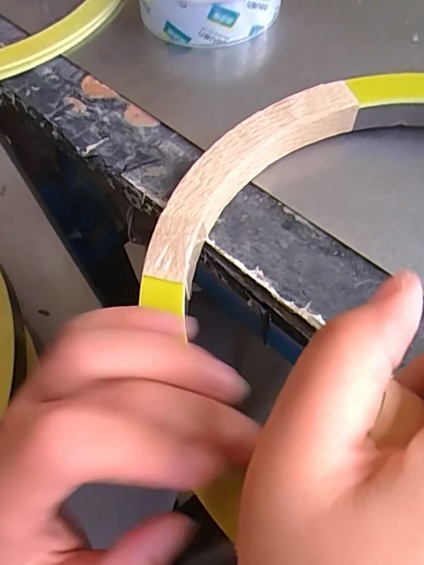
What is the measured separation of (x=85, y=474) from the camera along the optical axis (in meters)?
0.115

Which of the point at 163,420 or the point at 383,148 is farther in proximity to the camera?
the point at 383,148

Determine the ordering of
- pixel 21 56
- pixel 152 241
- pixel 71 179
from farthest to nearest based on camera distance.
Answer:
pixel 71 179 → pixel 21 56 → pixel 152 241

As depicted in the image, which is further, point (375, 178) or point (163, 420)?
point (375, 178)

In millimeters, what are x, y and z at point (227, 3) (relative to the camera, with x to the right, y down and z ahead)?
(8, -154, 250)

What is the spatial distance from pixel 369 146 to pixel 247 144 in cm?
6.6

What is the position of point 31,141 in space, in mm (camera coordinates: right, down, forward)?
(-163, -127, 401)

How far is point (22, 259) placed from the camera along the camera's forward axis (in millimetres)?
1325

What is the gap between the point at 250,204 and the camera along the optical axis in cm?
21.3

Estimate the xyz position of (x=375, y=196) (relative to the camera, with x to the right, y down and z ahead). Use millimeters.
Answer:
(75, -40, 211)

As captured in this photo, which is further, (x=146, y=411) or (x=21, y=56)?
(x=21, y=56)

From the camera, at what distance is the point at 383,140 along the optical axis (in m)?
0.228

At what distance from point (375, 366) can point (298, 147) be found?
0.152 meters

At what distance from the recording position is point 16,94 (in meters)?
0.255

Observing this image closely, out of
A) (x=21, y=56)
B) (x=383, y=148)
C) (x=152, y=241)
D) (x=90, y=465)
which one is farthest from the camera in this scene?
(x=21, y=56)

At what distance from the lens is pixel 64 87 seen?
0.254m

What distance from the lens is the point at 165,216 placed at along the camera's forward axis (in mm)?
190

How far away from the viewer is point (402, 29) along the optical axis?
0.269m

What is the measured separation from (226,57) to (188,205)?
13.0 centimetres

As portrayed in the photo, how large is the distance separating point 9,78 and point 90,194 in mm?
225

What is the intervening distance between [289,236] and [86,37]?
0.185 metres

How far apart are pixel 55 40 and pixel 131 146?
9.8cm

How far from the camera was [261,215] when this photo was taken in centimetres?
20.9
